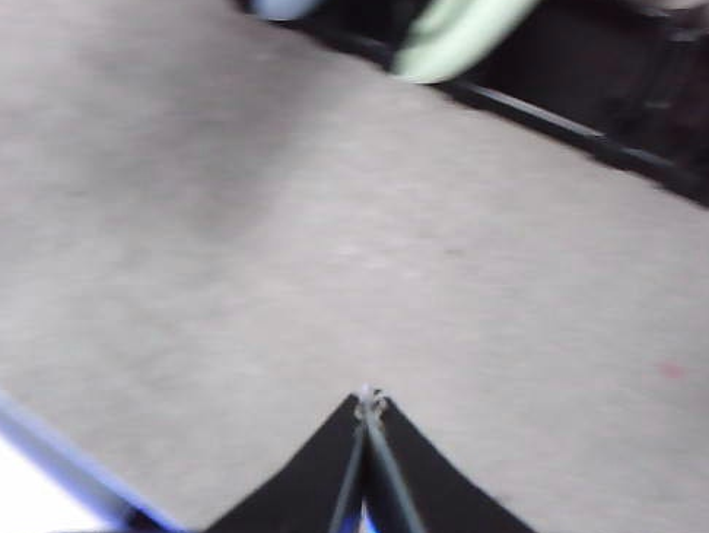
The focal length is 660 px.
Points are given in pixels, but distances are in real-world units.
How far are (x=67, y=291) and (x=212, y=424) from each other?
15.4cm

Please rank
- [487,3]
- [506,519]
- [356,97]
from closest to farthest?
[506,519]
[487,3]
[356,97]

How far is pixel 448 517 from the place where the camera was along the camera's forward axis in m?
0.08

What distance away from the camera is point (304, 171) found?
49.7 centimetres

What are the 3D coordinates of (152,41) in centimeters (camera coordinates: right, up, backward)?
(-16.6, 18.4, -55.2)

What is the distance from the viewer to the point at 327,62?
0.52 meters

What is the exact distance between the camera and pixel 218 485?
17.39 inches

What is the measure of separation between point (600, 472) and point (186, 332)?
0.29m

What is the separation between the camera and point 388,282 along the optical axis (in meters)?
0.46

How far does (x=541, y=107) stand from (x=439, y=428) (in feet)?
0.78

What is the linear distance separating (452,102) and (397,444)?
0.42 meters

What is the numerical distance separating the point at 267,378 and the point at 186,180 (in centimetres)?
16.8

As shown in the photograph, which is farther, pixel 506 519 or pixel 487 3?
pixel 487 3

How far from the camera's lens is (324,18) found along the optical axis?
0.50m

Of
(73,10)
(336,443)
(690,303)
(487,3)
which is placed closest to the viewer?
(336,443)

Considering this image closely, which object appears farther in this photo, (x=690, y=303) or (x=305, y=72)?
(x=305, y=72)

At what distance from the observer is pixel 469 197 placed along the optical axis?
470mm

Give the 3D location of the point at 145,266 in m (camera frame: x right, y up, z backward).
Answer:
(-0.156, 0.000, -0.496)

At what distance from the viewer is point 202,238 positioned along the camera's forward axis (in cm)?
49.5

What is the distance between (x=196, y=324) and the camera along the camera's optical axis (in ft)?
1.57

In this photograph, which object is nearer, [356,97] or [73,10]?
[356,97]

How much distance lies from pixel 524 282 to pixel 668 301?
93 mm

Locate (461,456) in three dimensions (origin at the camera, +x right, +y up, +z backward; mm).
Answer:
(69, -123, -421)
